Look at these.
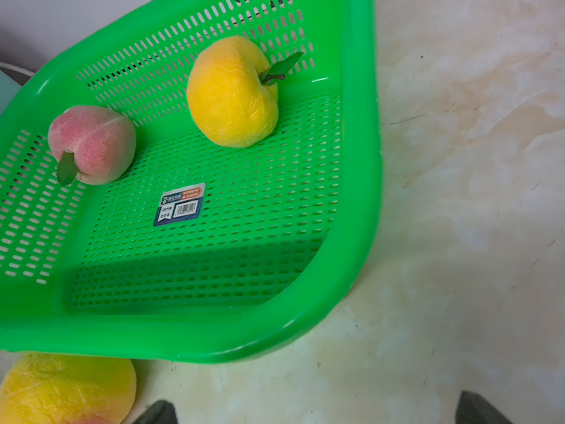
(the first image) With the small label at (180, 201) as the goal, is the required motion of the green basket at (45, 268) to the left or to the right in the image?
right

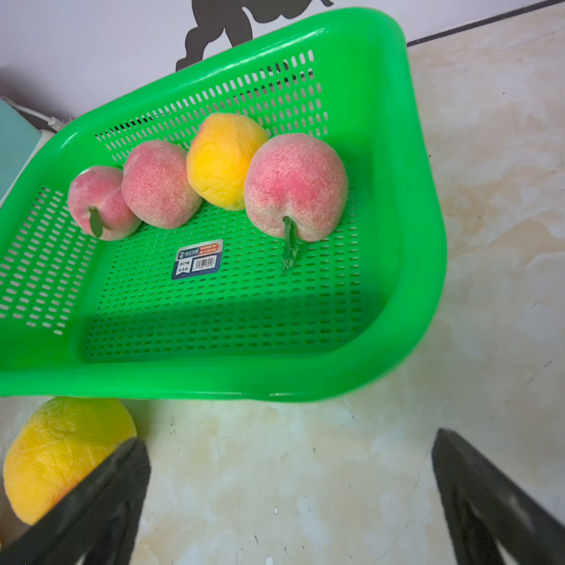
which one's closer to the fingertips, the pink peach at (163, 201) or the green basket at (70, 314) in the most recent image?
the pink peach

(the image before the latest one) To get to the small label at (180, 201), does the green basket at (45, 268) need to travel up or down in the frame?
up

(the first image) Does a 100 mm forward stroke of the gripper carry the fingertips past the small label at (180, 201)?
no

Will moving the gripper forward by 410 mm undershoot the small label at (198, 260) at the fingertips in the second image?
no

